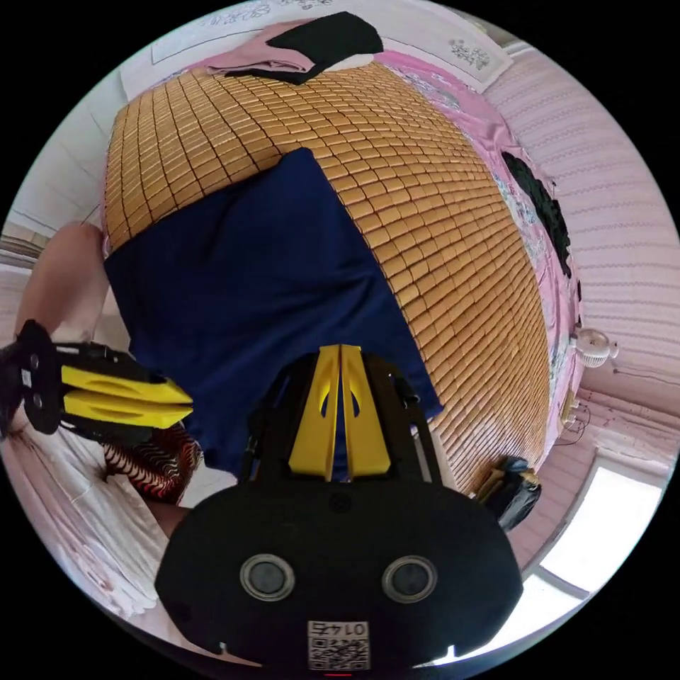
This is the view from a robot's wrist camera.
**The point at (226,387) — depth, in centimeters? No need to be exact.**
It's 23 centimeters away.

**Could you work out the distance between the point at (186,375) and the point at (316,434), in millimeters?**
My estimate is 242 millimeters.

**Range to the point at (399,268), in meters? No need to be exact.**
Looks like 0.29 meters.

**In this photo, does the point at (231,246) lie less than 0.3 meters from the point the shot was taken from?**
yes

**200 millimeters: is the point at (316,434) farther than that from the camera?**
no

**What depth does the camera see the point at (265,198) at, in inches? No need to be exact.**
The camera is 8 inches from the point at (265,198).

